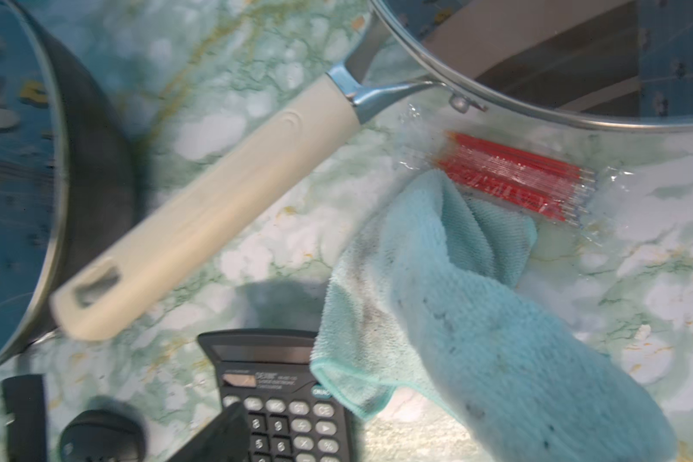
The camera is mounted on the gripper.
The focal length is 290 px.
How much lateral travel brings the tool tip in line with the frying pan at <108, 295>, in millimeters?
Something like 132 mm to the left.
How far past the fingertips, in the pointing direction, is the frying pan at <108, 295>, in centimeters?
The frying pan at <108, 295> is 5.1 cm ahead.
